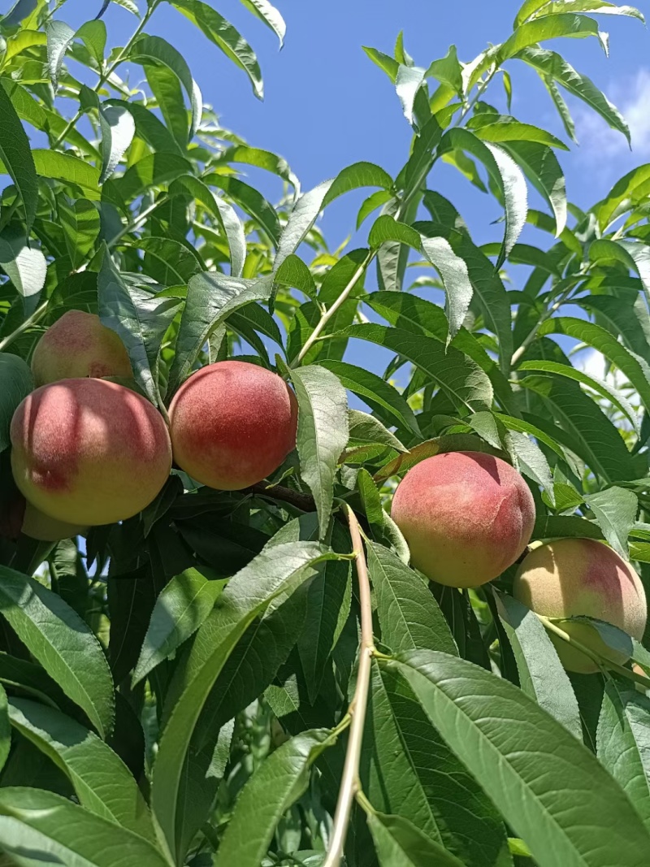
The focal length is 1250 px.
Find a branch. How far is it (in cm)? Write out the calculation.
Pixel: (334, 308)
Opposite edges: (292, 366), (375, 249)
Apparent size = √((375 − 292)² + (366 − 249)²) = 143 px
True size ≈ 7.6 cm
Depth = focal length × true size / apparent size = 1250 × 7.6 / 143 = 66.4 cm
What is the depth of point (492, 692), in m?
0.438
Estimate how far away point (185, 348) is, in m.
0.548
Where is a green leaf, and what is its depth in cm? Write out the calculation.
Pixel: (214, 656)
Opposite edges: (152, 804), (282, 544)
Apparent size = √((282 − 152)² + (804 − 544)²) = 291 px
True size ≈ 10.8 cm
Depth = focal length × true size / apparent size = 1250 × 10.8 / 291 = 46.4 cm
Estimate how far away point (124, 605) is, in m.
0.601
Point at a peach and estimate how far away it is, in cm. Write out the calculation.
Pixel: (88, 451)
Opposite edges: (10, 434), (170, 468)
Apparent size = √((170 − 10)² + (468 − 434)²) = 164 px
True size ≈ 7.0 cm
Depth = focal length × true size / apparent size = 1250 × 7.0 / 164 = 53.4 cm
